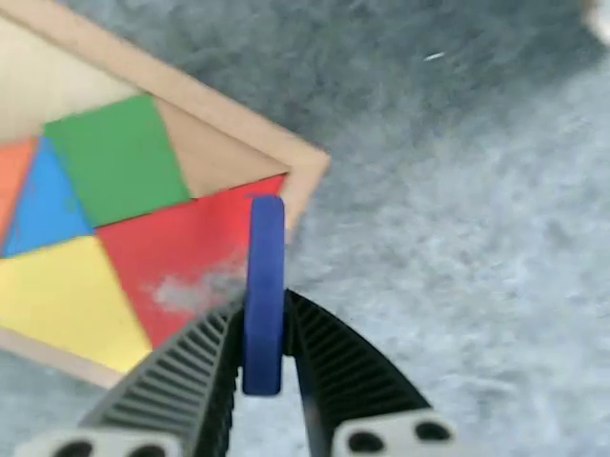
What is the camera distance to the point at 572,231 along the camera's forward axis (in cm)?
16.7

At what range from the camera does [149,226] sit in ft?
0.486

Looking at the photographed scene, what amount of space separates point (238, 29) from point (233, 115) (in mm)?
25

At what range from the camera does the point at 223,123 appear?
139 millimetres

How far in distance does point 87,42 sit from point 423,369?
179 mm

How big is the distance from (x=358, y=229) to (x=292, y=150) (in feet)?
0.136

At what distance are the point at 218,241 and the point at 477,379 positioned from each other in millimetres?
135

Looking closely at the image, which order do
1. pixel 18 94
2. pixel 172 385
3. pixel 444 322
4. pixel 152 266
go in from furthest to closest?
pixel 444 322, pixel 152 266, pixel 18 94, pixel 172 385

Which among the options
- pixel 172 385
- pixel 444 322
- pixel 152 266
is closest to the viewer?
pixel 172 385

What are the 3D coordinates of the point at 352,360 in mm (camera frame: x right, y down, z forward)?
(12, 30, 94)

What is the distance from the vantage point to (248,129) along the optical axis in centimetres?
14.0

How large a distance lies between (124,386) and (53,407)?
0.361 ft

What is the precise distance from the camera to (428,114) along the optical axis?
5.80 inches

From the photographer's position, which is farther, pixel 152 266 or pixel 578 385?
pixel 578 385

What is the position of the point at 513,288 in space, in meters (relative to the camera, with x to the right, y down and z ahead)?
(0.089, 0.026, 0.178)

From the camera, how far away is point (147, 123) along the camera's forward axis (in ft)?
0.448

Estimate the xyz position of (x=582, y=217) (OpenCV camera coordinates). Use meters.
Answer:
(0.109, -0.002, 0.165)

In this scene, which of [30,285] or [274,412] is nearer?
[30,285]

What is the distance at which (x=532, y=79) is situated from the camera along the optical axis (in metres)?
0.146

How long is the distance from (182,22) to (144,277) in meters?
0.085

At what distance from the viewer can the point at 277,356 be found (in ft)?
0.355

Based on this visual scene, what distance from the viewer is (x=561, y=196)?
6.37 inches

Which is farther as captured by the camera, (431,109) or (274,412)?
(274,412)
